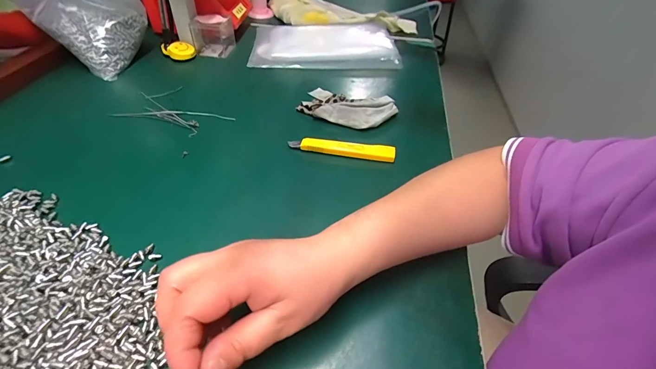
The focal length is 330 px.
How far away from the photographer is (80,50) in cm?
51.1

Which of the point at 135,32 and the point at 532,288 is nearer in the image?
the point at 532,288

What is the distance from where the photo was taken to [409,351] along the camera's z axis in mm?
241

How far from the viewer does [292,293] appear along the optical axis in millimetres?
199

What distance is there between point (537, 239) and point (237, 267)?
244mm

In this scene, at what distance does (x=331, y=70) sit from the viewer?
55.5cm

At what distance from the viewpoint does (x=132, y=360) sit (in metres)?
0.23

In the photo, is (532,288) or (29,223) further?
(532,288)

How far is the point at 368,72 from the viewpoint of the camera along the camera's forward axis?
0.57 meters

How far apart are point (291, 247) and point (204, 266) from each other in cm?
5.4

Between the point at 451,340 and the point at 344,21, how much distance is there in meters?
0.62

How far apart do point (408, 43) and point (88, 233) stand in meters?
0.61

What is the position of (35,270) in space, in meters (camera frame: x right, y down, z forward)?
(-0.240, 0.070, 0.270)

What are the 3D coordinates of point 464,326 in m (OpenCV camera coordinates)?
(0.106, 0.111, 0.257)

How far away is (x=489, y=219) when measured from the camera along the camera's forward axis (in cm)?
28.3

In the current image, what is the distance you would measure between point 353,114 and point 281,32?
0.32 m

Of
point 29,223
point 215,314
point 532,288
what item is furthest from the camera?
point 532,288

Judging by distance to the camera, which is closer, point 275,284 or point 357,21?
point 275,284

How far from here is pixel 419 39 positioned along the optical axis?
66.3 cm

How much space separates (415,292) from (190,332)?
179 mm

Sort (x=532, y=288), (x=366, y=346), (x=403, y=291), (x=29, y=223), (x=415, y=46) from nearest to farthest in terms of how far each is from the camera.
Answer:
1. (x=366, y=346)
2. (x=403, y=291)
3. (x=29, y=223)
4. (x=532, y=288)
5. (x=415, y=46)

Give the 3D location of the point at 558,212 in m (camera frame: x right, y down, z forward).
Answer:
(0.175, 0.021, 0.250)

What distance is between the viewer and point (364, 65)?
0.57 metres
